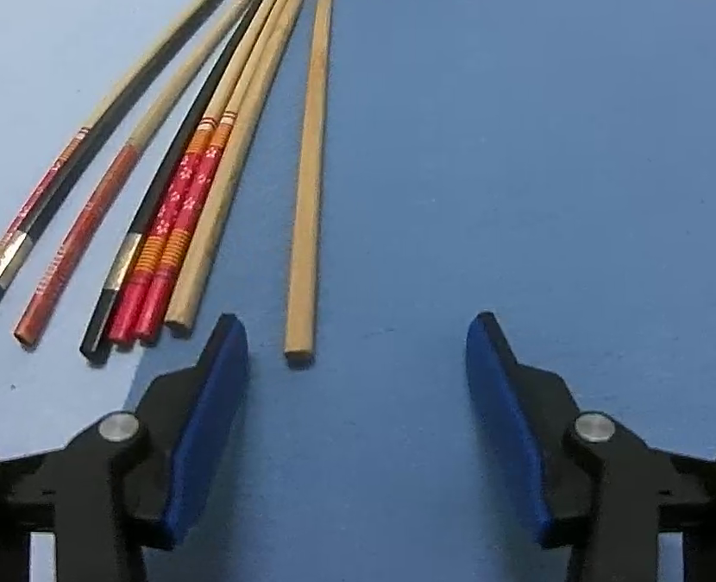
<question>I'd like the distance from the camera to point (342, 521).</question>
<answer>Point (342, 521) sits about 11.0 centimetres away.</answer>
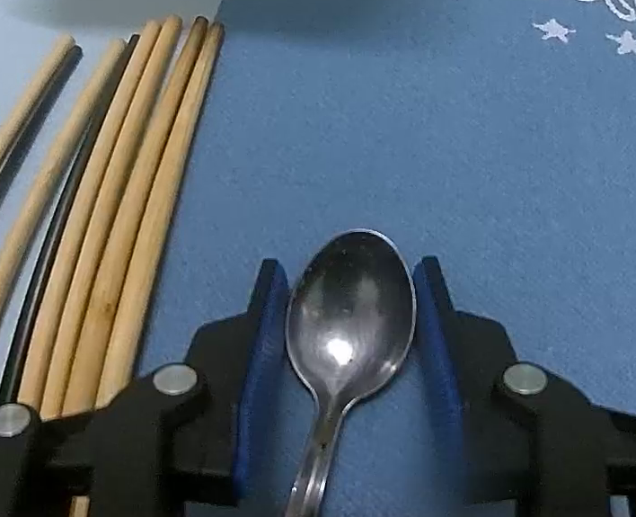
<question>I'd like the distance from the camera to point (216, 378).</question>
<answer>Point (216, 378) sits about 8.8 centimetres away.</answer>
